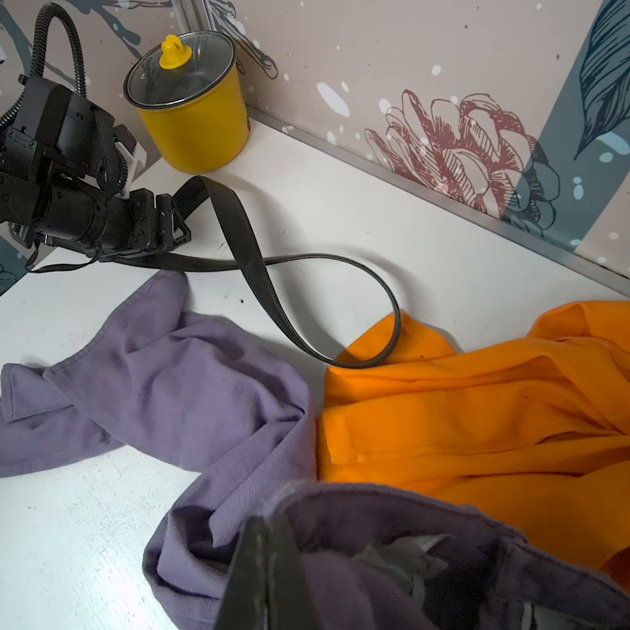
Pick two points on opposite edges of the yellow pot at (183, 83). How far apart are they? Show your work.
Actual size ≈ 15.0 cm
Opposite edges: (148, 130), (237, 74)
Apparent size = √((237 - 148)² + (130 - 74)²) = 105 px
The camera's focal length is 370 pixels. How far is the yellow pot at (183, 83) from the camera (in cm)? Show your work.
Depth = focal length · actual size / apparent size = 370 · 15.0 / 105 = 52.9 cm
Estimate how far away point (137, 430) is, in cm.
39.7
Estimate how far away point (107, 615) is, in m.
0.351
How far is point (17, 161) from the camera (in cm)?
30.8
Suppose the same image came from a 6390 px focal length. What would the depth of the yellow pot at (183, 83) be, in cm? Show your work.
Depth = focal length · actual size / apparent size = 6390 · 15.0 / 105 = 912.9 cm
